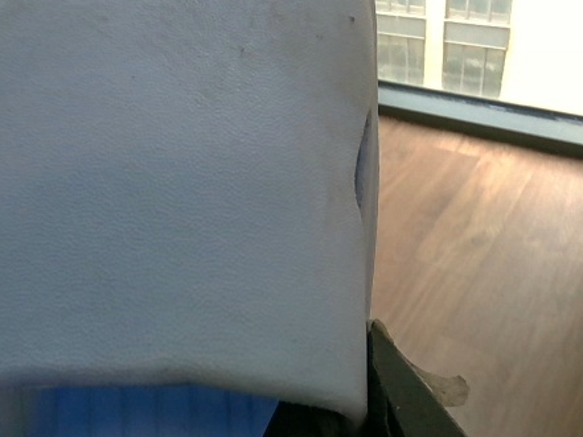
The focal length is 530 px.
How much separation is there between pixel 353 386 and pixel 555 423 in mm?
657

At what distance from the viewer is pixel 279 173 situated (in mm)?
76

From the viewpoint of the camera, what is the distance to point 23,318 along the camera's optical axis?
0.222 feet

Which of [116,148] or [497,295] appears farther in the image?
[497,295]

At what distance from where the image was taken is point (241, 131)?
0.253ft

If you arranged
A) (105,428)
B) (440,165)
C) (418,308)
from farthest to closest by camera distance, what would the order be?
(440,165) → (418,308) → (105,428)

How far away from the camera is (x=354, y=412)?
0.237 ft

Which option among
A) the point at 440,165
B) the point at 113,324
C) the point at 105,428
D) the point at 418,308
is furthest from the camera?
the point at 440,165

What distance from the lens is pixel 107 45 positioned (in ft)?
0.273

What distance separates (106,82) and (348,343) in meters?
0.053

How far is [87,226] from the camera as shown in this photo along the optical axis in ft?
0.234

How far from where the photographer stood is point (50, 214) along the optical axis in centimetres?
7.2

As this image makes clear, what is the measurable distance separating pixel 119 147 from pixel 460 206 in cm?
95.1

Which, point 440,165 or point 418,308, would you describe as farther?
point 440,165

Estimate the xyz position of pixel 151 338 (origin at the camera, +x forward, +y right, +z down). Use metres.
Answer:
(0.065, -0.017, 0.015)

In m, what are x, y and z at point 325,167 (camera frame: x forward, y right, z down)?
(0.081, 0.005, -0.008)

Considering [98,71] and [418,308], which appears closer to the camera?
[98,71]

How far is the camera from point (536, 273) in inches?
31.94

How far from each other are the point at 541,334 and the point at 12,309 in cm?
76.8

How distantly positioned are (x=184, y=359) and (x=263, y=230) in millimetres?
20

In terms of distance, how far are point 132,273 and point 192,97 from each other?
28mm

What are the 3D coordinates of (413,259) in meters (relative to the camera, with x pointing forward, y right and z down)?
(0.863, 0.199, 0.067)

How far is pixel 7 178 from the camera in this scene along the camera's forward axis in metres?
0.076
